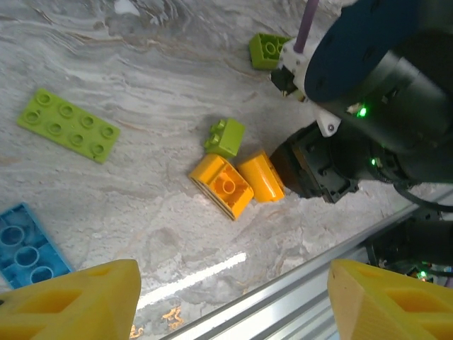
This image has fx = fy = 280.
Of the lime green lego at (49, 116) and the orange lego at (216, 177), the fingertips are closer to the orange lego.
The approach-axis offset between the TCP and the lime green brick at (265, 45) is 26 cm.
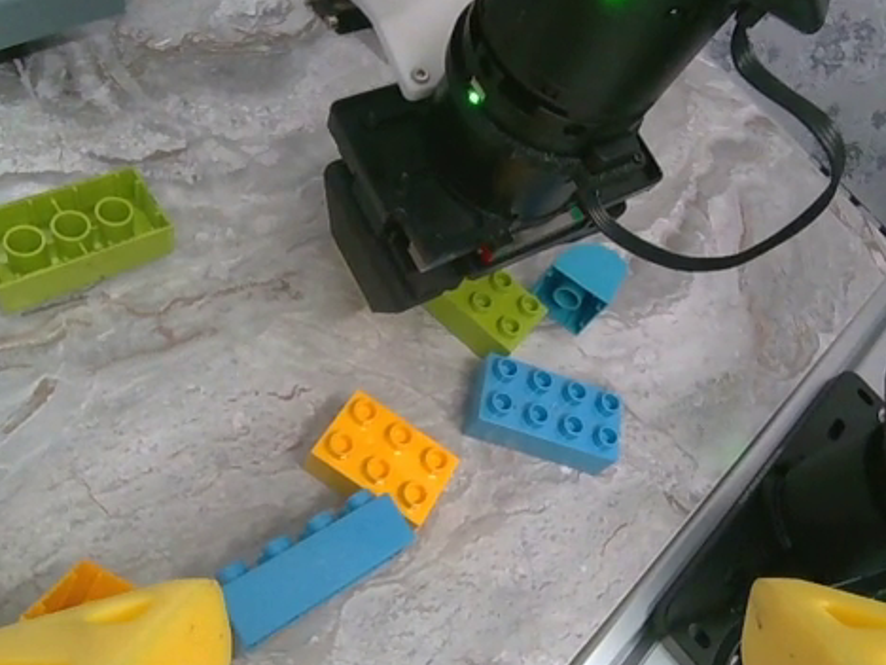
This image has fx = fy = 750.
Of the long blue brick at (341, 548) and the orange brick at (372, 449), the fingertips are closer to the long blue brick.
